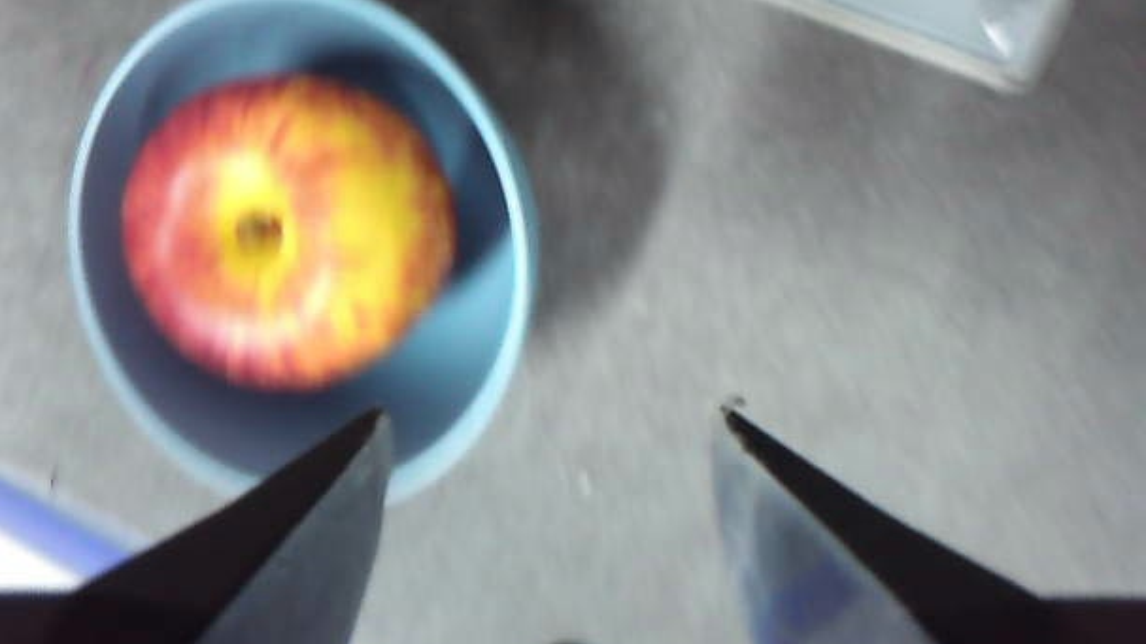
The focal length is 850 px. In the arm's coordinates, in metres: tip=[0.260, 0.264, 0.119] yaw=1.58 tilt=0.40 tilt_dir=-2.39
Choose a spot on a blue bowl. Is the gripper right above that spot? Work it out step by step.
Blue bowl: at (438, 386)
Where the gripper would land: (658, 332)
Offset right in the picture: about -0.054 m
Offset up in the picture: about -0.014 m
Picture right, in the arm's axes = (cos(yaw), sin(yaw)) = (cos(1.58), sin(1.58)) = (-0.009, 1.000)
Picture up, in the arm's axes = (-sin(yaw), cos(yaw)) = (-1.000, -0.009)
Move = offset right * picture right + offset up * picture up = -0.054 * (-0.009, 1.000) + (-0.014) * (-1.000, -0.009) = (0.014, -0.054) m
New position = tip + move = (0.260, 0.264) + (0.014, -0.054) = (0.274, 0.210) m
Length of the move = sqrt(0.014^2 + (-0.054)^2) = 0.056 m
Lined up (within 0.02 m)? 0.056 >= 0.02, so no
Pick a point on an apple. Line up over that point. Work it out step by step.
Apple: at (291, 225)
Where the gripper would land: (658, 332)
Offset right in the picture: about -0.072 m
Offset up in the picture: about 0.030 m
Picture right, in the arm's axes = (cos(yaw), sin(yaw)) = (cos(1.58), sin(1.58)) = (-0.009, 1.000)
Picture up, in the arm's axes = (-sin(yaw), cos(yaw)) = (-1.000, -0.009)
Move = offset right * picture right + offset up * picture up = -0.072 * (-0.009, 1.000) + 0.030 * (-1.000, -0.009) = (-0.029, -0.072) m
New position = tip + move = (0.260, 0.264) + (-0.029, -0.072) = (0.231, 0.192) m
Length of the move = sqrt((-0.029)^2 + (-0.072)^2) = 0.078 m
Lined up before the move (within 0.02 m)? 0.078 >= 0.02, so no
